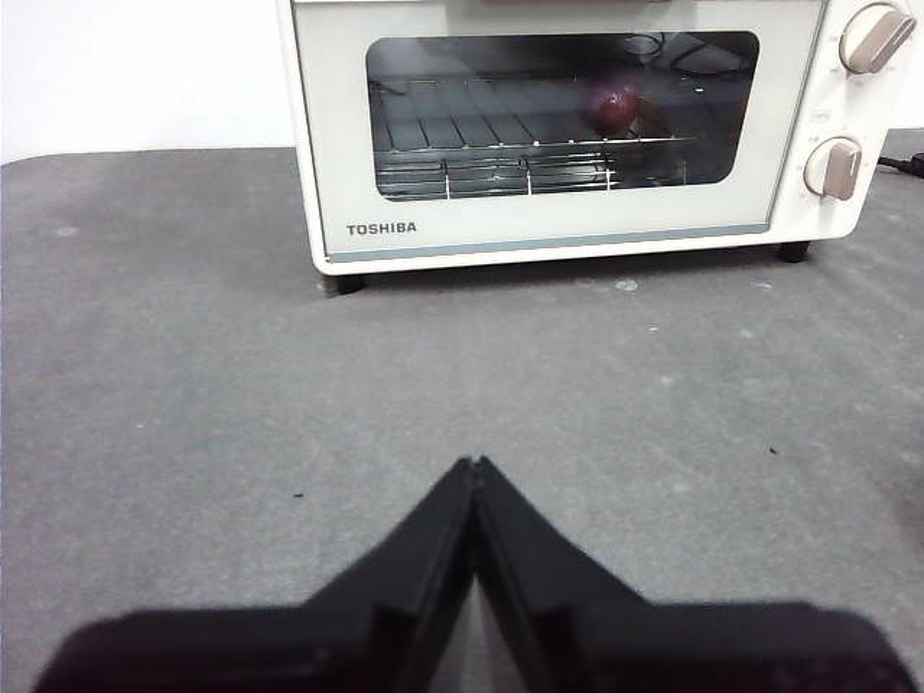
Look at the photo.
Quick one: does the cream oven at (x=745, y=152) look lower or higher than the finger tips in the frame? The cream oven at (x=745, y=152) is higher in the frame.
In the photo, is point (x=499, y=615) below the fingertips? Yes.
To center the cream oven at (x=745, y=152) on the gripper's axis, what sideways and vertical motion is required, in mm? It's 165 millimeters to the right and 42 millimeters up in the gripper's frame.
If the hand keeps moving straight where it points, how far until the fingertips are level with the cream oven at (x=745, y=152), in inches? 12.4 inches from the fingertips.
